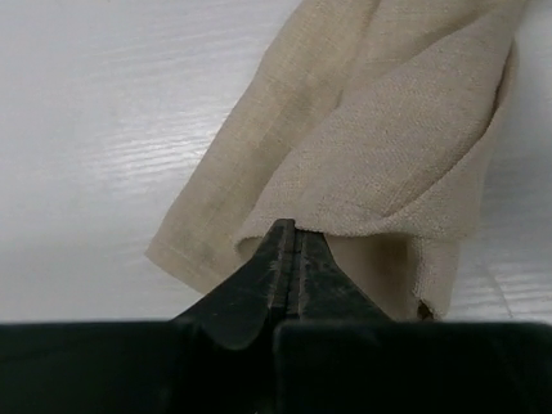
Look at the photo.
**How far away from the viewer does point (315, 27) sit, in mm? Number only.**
195

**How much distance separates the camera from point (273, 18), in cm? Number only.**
20.8

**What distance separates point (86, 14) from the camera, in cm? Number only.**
22.0

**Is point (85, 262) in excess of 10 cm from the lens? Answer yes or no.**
Yes

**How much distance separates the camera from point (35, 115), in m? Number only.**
0.225

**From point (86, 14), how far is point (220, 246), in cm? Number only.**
11.7

